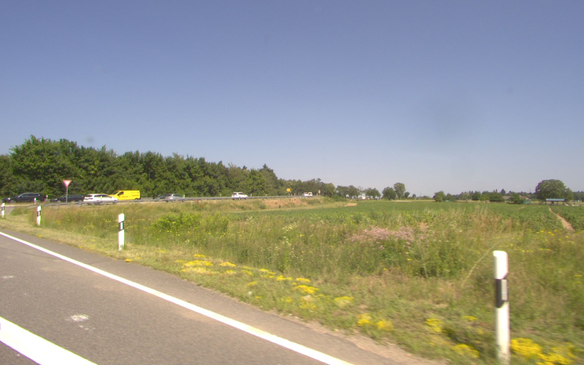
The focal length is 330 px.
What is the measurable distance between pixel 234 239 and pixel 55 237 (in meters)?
6.33

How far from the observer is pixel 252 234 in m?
11.9

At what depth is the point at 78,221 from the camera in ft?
57.2

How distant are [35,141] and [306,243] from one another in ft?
207

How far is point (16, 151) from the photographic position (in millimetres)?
53188

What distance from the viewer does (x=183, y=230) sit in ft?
43.9

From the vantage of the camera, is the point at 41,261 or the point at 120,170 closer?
the point at 41,261

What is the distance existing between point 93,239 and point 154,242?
223 centimetres

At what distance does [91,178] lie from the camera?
59.2 metres

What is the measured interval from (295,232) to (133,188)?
61.9 metres

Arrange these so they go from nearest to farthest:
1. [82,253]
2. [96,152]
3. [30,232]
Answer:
1. [82,253]
2. [30,232]
3. [96,152]

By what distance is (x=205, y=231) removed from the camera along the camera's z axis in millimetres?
12396

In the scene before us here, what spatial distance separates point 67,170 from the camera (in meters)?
56.0

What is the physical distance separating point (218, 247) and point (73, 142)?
207 ft

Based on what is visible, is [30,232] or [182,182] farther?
[182,182]

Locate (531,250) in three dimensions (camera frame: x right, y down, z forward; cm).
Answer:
(464, 127, 638)

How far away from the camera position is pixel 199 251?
9.50m

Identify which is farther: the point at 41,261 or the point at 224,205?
the point at 224,205

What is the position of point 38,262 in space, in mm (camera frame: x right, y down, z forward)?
(-5428, 1656, 7219)

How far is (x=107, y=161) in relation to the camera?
62548 mm

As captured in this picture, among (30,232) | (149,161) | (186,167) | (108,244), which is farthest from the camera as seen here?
(186,167)

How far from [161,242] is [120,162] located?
63125 millimetres

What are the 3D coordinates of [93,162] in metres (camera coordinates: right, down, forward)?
(-35.74, -3.45, 60.94)
